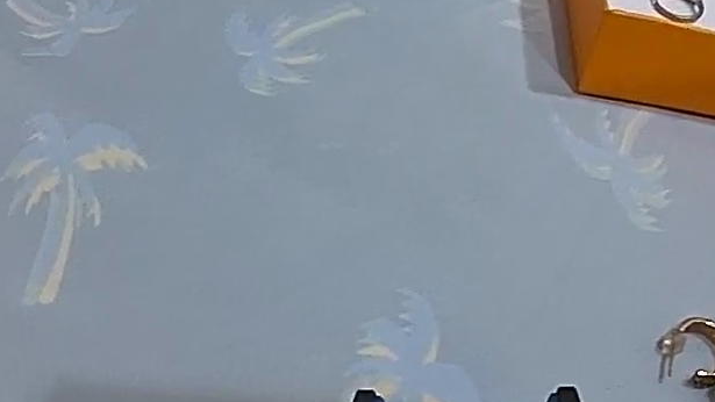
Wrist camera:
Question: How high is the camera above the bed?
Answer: ~5.4 inches

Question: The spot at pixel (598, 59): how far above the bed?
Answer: ~0.6 inches

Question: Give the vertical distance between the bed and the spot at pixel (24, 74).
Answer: ~0.0 inches

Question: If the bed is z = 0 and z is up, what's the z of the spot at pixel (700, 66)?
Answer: ~0.8 inches

